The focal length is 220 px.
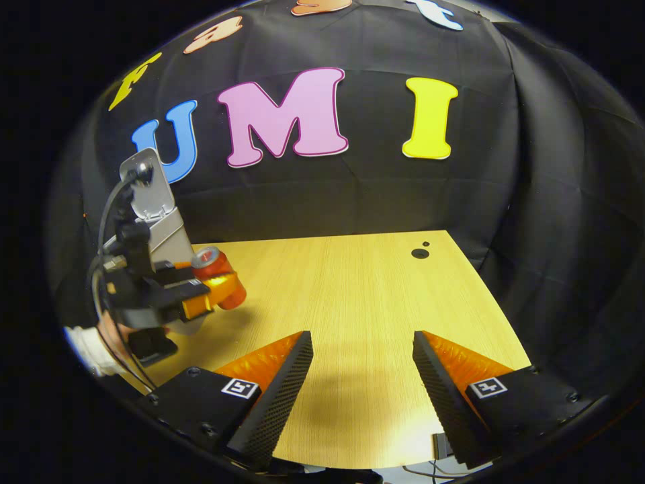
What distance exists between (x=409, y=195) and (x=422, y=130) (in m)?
0.227

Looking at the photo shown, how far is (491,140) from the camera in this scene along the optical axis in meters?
0.411

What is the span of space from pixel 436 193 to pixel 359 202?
24.1 centimetres

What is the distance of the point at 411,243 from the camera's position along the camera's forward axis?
0.619 meters

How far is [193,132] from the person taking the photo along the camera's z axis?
1.589 feet

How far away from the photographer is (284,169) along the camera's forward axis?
57.0 cm

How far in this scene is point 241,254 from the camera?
0.697 m

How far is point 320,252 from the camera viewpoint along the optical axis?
0.646m

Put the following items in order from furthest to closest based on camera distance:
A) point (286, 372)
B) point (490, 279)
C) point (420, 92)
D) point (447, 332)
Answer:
point (490, 279), point (420, 92), point (447, 332), point (286, 372)

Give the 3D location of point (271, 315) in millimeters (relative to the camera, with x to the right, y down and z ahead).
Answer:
(-118, 181, 440)

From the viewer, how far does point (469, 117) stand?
38.9 centimetres

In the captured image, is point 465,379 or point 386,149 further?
point 386,149

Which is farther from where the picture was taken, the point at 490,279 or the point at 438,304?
the point at 490,279

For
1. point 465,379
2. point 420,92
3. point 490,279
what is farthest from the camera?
point 490,279

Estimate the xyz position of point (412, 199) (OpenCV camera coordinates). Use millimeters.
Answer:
(266, -149, 594)

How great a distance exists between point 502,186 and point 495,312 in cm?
46.4

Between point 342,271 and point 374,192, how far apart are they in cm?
27.2

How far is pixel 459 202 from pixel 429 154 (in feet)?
0.684

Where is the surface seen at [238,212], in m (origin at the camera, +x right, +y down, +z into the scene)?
(-0.285, -0.114, 0.682)

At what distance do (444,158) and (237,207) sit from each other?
2.159ft

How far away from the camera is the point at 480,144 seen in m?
0.432

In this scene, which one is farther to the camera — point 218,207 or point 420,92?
point 218,207

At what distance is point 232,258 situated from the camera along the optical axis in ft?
2.233
